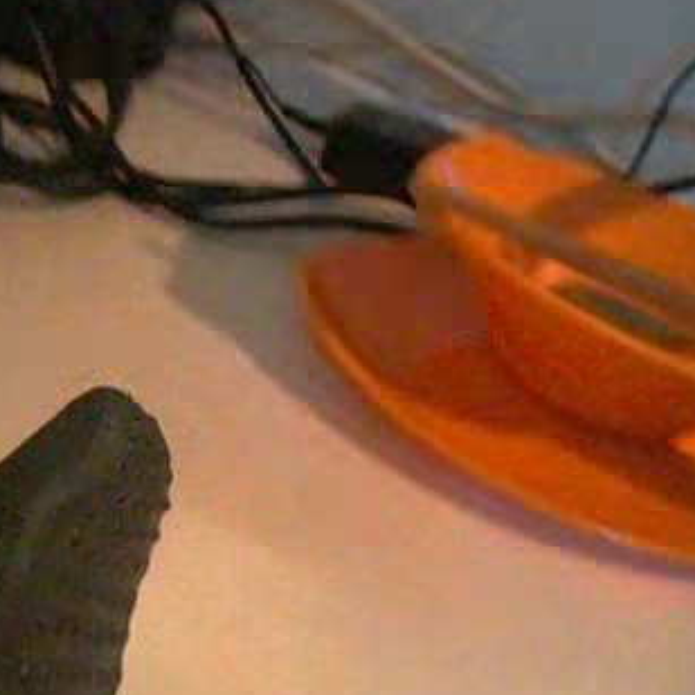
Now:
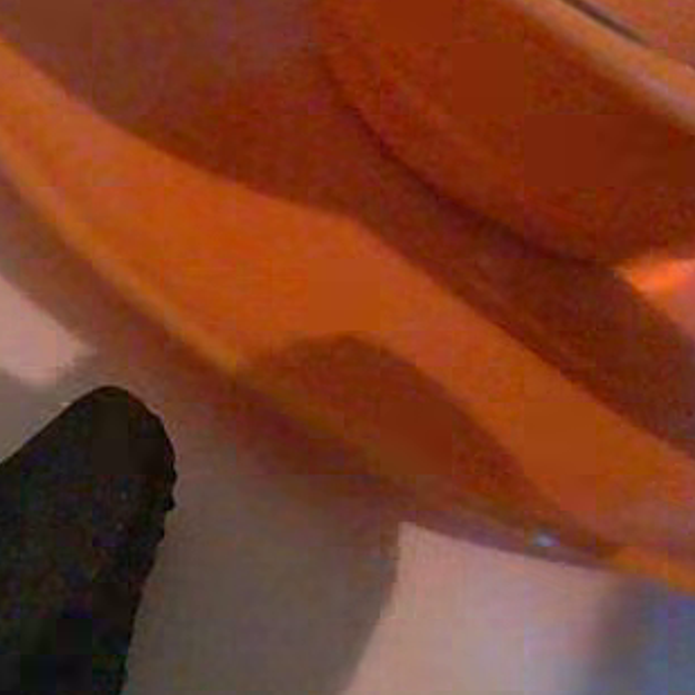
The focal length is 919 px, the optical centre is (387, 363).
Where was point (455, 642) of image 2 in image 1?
[630, 588]
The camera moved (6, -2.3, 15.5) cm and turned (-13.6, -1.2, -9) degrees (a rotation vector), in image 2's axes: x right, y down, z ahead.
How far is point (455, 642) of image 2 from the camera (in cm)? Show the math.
Same point in image 1: (630, 588)
Lens distortion: small
With the camera's turn undone = (630, 588) rotated by (13.6, 1.2, 9) degrees = (622, 402)
Disparity in y = 402 − 642 = -240 px
Pixels from centre = 402 − 363 = 39 px
Depth = (focal length × move down − pixels from centre × move ahead) / disparity = (919 × (-2.3) − 39 × 15.5) / (-240) = (-2113.7 − 604.5) / (-240) = -2718.2 / (-240) = 11.3 cm
